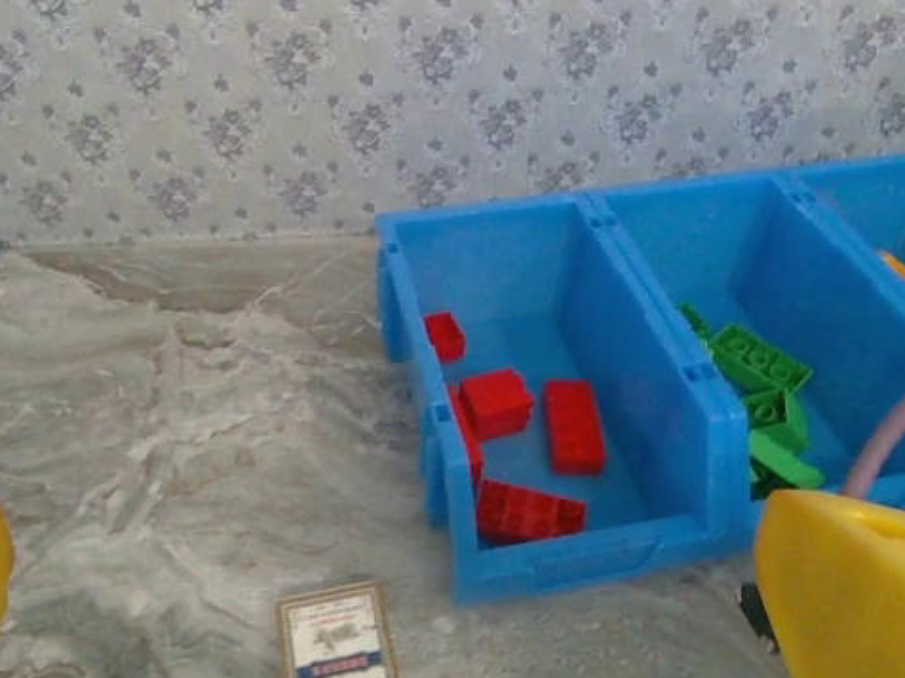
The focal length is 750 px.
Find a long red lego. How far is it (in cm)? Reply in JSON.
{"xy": [518, 513], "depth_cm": 44.6}
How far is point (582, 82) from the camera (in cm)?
61.3
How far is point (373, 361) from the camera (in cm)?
56.9
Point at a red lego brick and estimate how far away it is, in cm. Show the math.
Location: (573, 416)
Endpoints: (569, 380), (580, 473)
Apparent size = √((580 - 569)² + (473 - 380)²) = 94 px
Actual size ≈ 6.6 cm
Depth = focal length · actual size / apparent size = 750 · 6.6 / 94 = 52.7 cm
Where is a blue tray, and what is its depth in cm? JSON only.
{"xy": [569, 283], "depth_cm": 55.3}
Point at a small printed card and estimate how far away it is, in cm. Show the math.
Location: (341, 669)
Endpoints: (285, 663), (390, 645)
Apparent size = √((390 - 285)² + (663 - 645)²) = 107 px
Actual size ≈ 5.6 cm
Depth = focal length · actual size / apparent size = 750 · 5.6 / 107 = 39.3 cm
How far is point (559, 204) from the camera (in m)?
0.526
